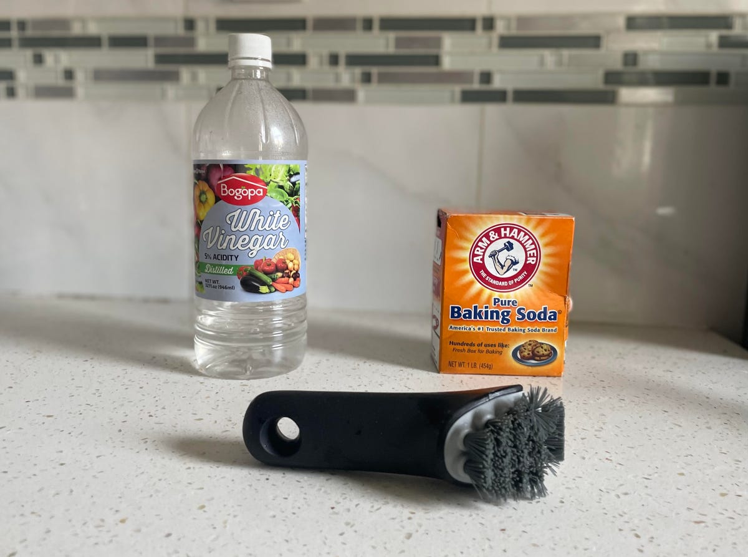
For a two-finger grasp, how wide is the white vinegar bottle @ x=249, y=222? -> approximately 8.4 cm
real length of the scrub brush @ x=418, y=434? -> approximately 18.6 cm
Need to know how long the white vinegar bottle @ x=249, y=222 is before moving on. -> approximately 26.8 cm
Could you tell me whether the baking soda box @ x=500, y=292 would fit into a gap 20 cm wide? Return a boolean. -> true
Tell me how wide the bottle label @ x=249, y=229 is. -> approximately 8.4 cm
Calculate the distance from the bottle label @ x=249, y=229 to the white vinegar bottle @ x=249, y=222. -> approximately 0.5 cm
